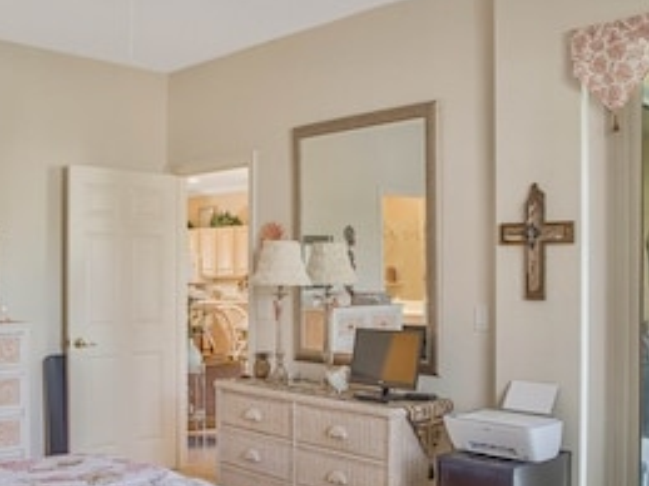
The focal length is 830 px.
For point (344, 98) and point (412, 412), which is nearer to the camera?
point (412, 412)

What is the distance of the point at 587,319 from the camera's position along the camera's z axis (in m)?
3.53

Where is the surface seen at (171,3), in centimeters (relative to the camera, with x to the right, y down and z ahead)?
(-80, -124, 434)

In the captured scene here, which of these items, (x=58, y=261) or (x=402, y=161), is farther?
(x=58, y=261)

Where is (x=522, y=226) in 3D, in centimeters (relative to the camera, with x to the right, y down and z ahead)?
(87, -7, 372)

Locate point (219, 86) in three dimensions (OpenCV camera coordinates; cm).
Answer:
(-69, -101, 541)

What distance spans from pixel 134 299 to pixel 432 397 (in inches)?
88.2

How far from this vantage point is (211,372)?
7.01 meters

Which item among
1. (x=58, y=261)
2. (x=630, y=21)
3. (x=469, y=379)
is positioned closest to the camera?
(x=630, y=21)

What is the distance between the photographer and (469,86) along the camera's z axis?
4.06 metres

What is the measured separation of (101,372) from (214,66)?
6.91 ft

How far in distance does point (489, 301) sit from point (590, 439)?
0.78 m

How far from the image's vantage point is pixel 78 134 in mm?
5324

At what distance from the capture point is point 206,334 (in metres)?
7.53

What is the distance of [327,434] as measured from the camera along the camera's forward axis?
3.93 meters

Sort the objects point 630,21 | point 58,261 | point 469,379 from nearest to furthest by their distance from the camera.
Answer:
1. point 630,21
2. point 469,379
3. point 58,261

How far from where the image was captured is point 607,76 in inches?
135

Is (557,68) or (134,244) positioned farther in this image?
(134,244)

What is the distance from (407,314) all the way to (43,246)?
7.73ft

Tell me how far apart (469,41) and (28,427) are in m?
3.18

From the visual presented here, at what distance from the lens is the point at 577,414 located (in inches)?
139

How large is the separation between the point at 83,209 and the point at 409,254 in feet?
7.02

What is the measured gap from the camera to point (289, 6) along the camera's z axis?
443 cm
